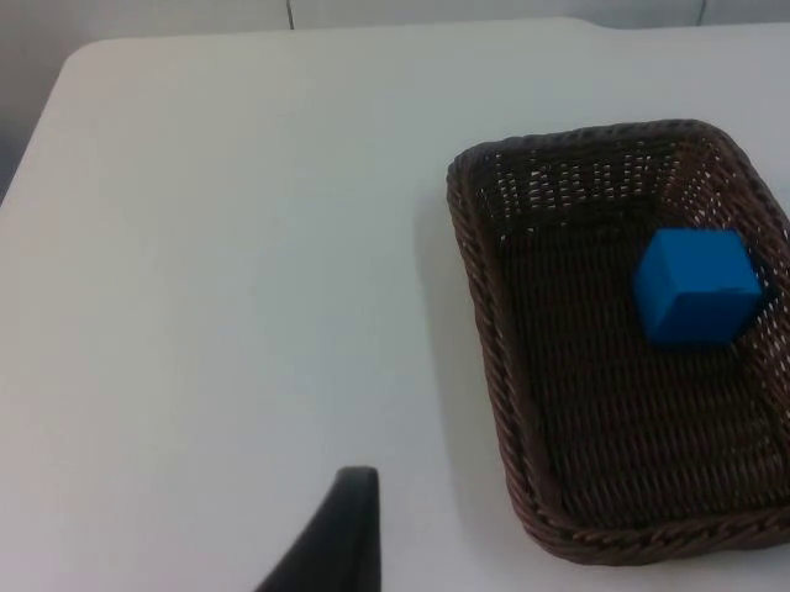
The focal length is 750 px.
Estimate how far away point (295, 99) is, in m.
0.664
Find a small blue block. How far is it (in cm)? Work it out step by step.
Position in the image: (698, 292)
Edges: (633, 286), (759, 286)
Apparent size = 759 - 633 = 126 px
True size: about 7.5 cm
Distance from the camera = focal length * true size / apparent size = 750 * 7.5 / 126 = 44.6 cm
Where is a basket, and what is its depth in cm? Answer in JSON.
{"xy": [646, 455], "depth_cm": 42.1}
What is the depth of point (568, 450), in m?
0.424
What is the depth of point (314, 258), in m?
0.537
